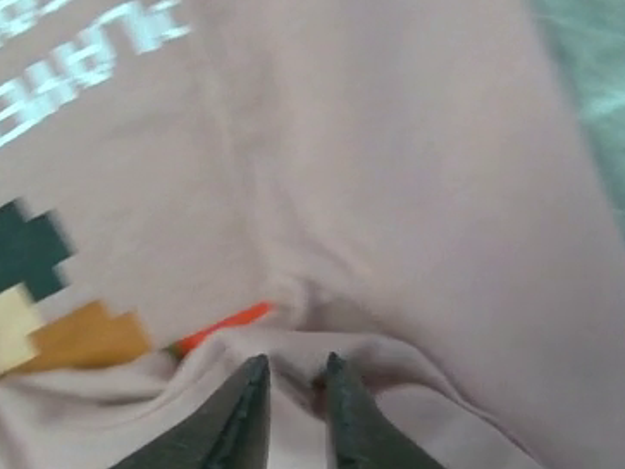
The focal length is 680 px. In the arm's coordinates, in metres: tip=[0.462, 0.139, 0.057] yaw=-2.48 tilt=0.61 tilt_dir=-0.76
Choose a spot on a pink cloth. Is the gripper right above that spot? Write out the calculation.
Pink cloth: pixel (358, 87)
Spot straight below the gripper: (312, 330)
Gap right in the picture: about 0.012 m
Gap up in the picture: about 0.061 m
Picture right, in the arm's axes = (cos(yaw), sin(yaw)) = (cos(-2.48), sin(-2.48)) = (-0.789, -0.614)
Picture up, in the arm's axes = (-sin(yaw), cos(yaw)) = (0.614, -0.789)
Move = gap right * picture right + gap up * picture up = 0.012 * (-0.789, -0.614) + 0.061 * (0.614, -0.789) = (0.028, -0.055) m
Goal = tip + move = (0.462, 0.139) + (0.028, -0.055) = (0.490, 0.084) m
Distance to move = sqrt(0.028^2 + (-0.055)^2) = 0.062 m
Lined up (within 0.02 m)? 0.062 >= 0.02, so no
